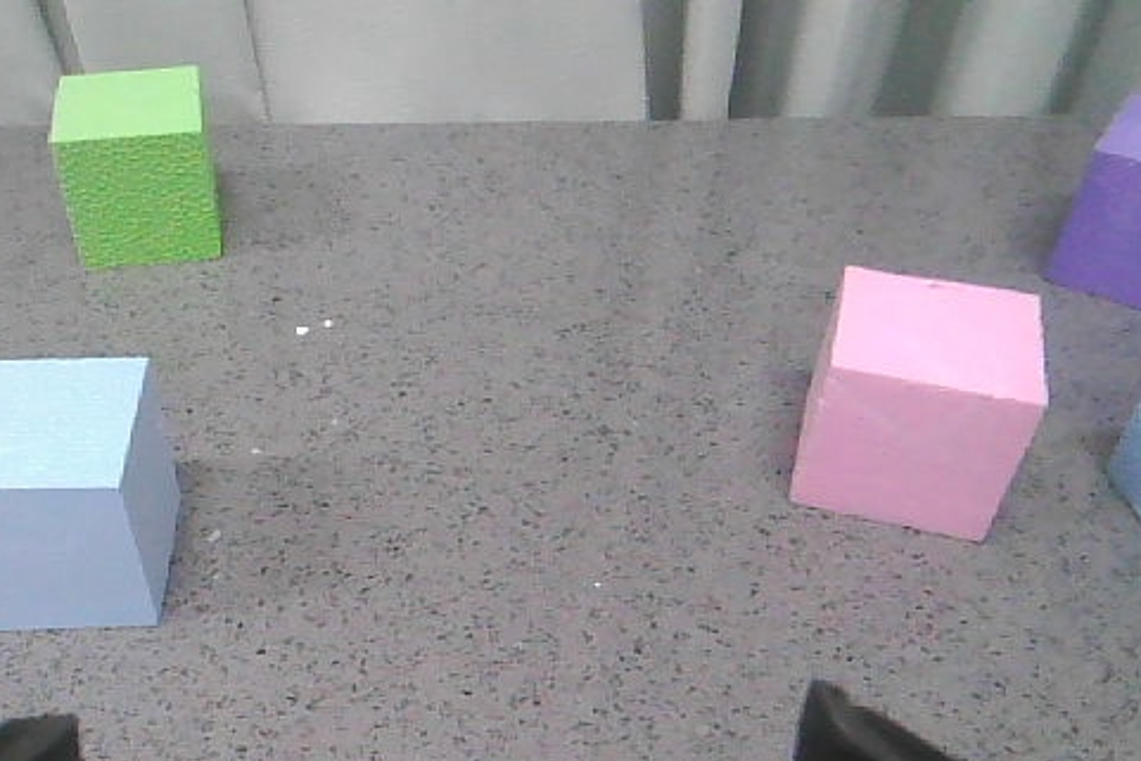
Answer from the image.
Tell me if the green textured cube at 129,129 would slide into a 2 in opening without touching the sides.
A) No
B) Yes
A
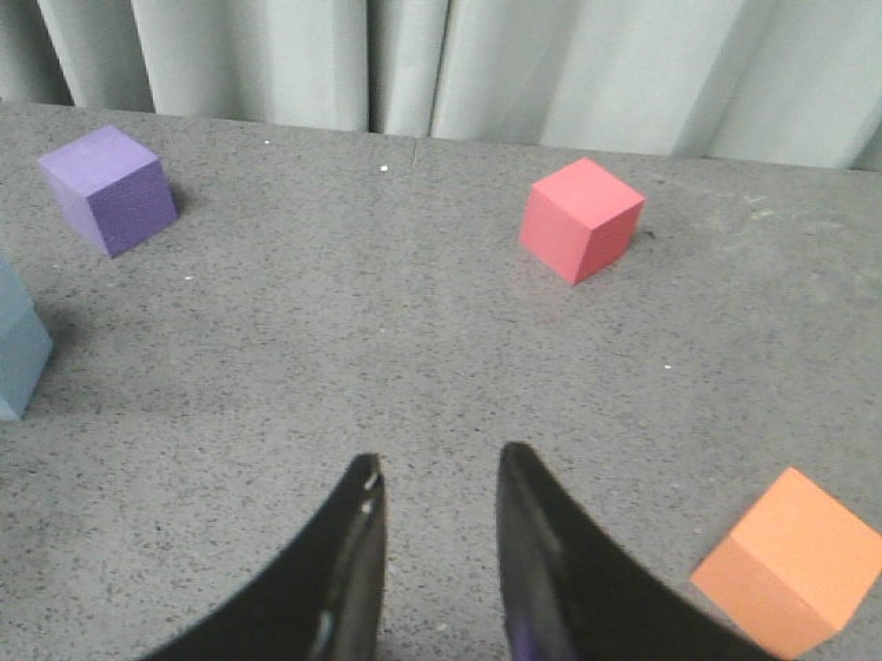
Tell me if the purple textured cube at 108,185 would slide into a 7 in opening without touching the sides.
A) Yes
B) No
A
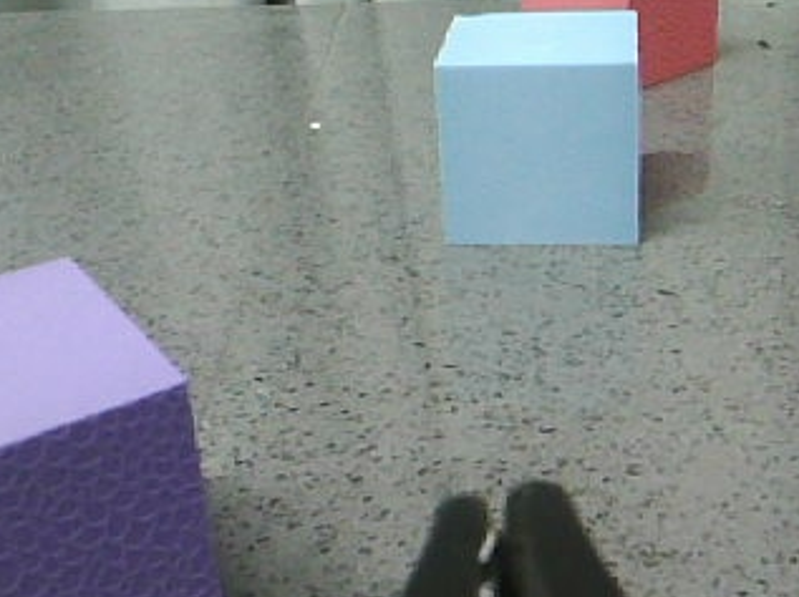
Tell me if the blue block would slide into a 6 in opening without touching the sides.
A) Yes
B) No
A
